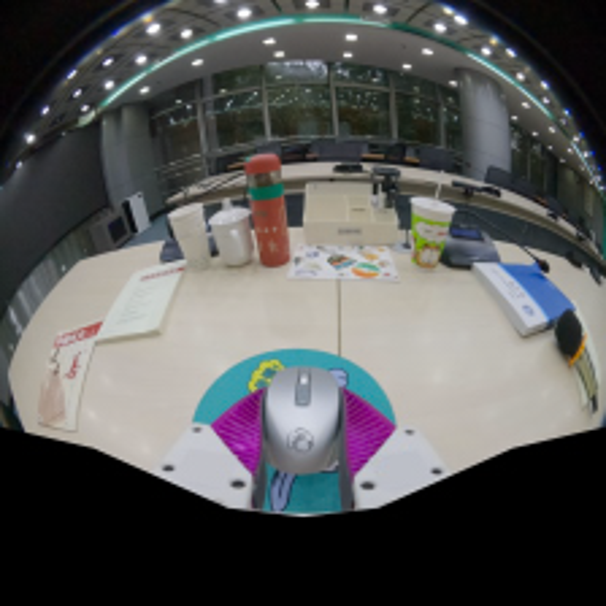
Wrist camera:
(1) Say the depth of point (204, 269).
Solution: Its depth is about 50.6cm.
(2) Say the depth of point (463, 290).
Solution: Its depth is about 38.0cm.
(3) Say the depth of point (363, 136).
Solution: Its depth is about 396.1cm.
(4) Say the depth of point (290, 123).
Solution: Its depth is about 377.0cm.
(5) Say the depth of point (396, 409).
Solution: Its depth is about 22.9cm.
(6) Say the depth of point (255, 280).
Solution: Its depth is about 45.1cm.
